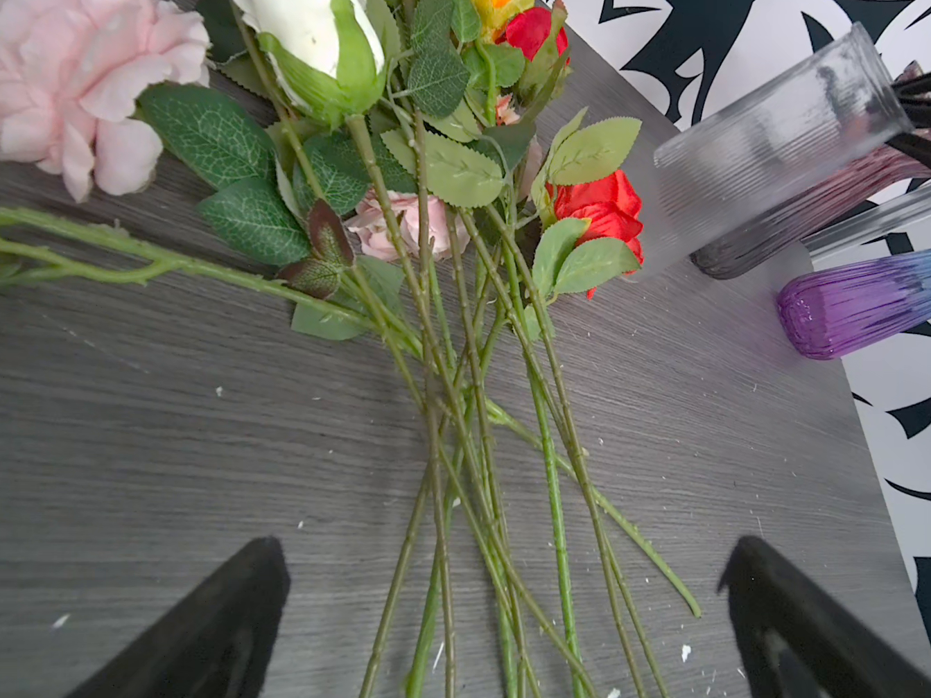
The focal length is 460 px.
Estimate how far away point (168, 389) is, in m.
0.17
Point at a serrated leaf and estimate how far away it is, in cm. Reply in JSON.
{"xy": [601, 260], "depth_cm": 29.3}
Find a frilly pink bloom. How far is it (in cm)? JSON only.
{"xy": [64, 44], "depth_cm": 13.8}
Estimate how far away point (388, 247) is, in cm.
24.5
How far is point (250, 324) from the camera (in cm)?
19.6
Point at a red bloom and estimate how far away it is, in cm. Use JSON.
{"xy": [532, 26], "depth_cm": 32.0}
